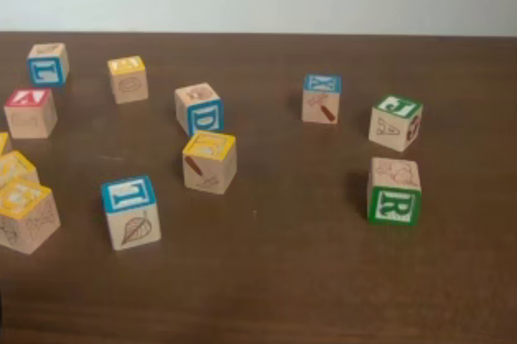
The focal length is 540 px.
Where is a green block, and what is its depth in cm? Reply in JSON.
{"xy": [394, 208], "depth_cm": 34.1}
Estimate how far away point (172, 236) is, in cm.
34.2
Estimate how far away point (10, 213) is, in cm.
31.7
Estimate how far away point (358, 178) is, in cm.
39.1
